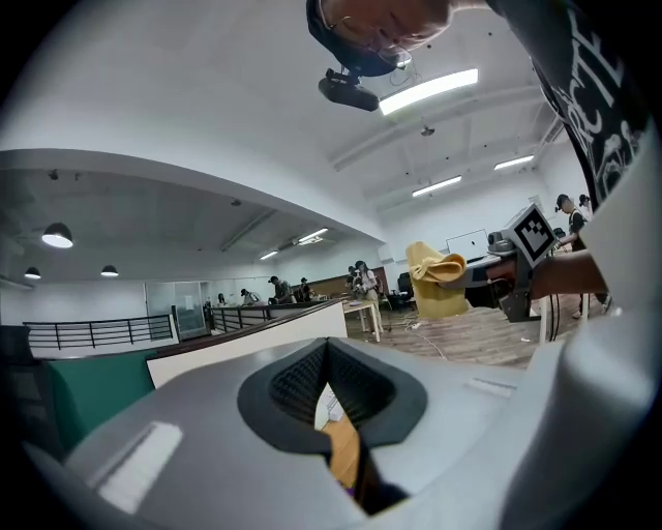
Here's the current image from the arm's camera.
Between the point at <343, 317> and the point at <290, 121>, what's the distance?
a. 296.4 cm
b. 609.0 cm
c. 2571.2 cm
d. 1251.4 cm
a. 296.4 cm
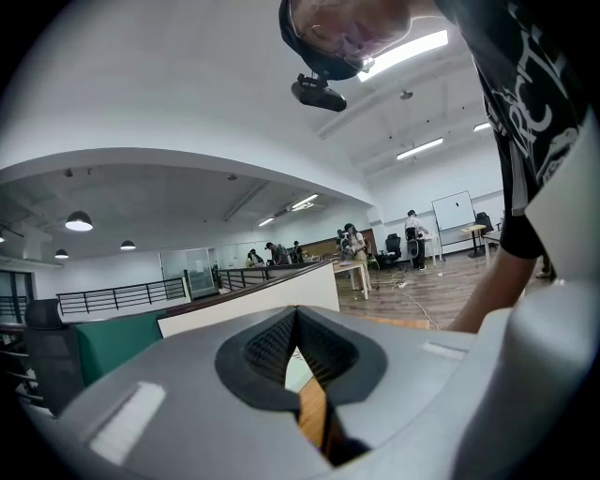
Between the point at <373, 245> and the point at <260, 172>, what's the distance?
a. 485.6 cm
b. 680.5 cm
a. 485.6 cm
